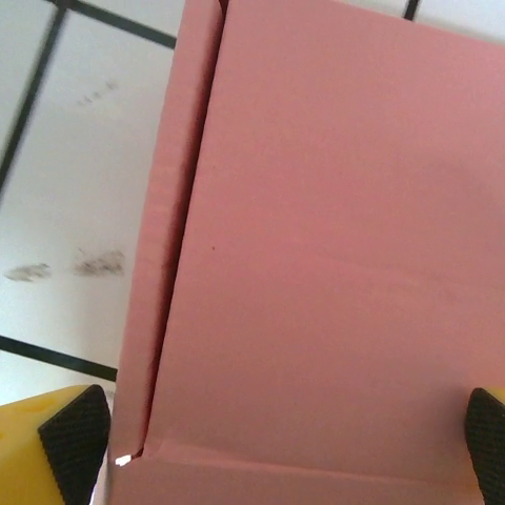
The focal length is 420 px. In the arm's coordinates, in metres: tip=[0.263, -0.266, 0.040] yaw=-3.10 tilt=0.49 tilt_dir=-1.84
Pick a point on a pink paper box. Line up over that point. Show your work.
Pink paper box: at (367, 242)
Going straight down, the gripper lands at: (287, 406)
Error right in the image ≈ 0.017 m
Error up in the image ≈ 0.036 m
Image right, in the arm's axes = (cos(yaw), sin(yaw)) = (cos(-3.10), sin(-3.10)) = (-0.999, -0.042)
Image up, in the arm's axes = (-sin(yaw), cos(yaw)) = (0.042, -0.999)
Move = error right × image right + error up × image up = 0.017 × (-0.999, -0.042) + 0.036 × (0.042, -0.999) = (-0.015, -0.037) m
Target = tip + move = (0.263, -0.266) + (-0.015, -0.037) = (0.248, -0.303) m
Length of the move = √((-0.015)² + (-0.037)²) = 0.040 m
Already lined up (within 0.02 m)? 0.040 ≥ 0.02, so no
